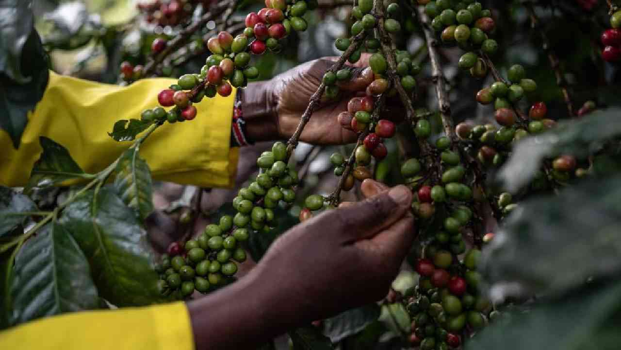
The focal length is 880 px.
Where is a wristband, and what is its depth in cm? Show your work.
Location: (238, 124)
Endpoints: (237, 89), (240, 146)
Size in the image = √((240 - 237)² + (146 - 89)²) = 57 px
Real size ≈ 6.9 cm
Distance from the camera = focal length · real size / size in the image = 880 · 6.9 / 57 = 106.5 cm
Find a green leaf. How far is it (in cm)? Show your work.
Location: (114, 248)
Endpoints: (84, 195), (144, 305)
Size in the image = √((144 - 84)² + (305 - 195)²) = 125 px
Real size ≈ 11.4 cm
Distance from the camera = focal length · real size / size in the image = 880 · 11.4 / 125 = 80.3 cm
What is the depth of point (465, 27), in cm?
84.4
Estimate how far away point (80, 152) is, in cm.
107.6
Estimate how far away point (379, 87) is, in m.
0.843
